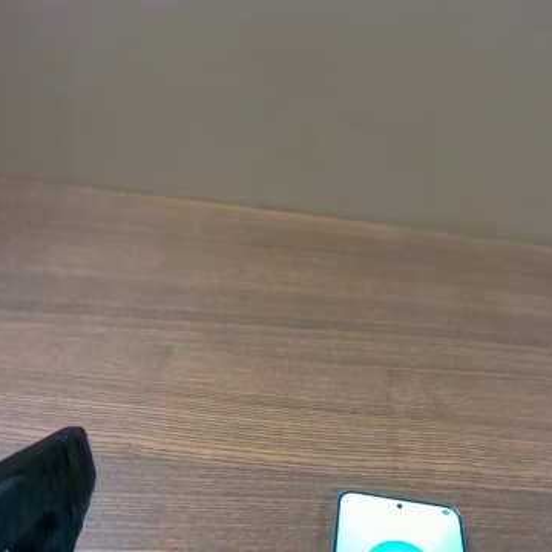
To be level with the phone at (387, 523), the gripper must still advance 4 in.
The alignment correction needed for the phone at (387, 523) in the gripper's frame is 1 in to the right and 6 in down.
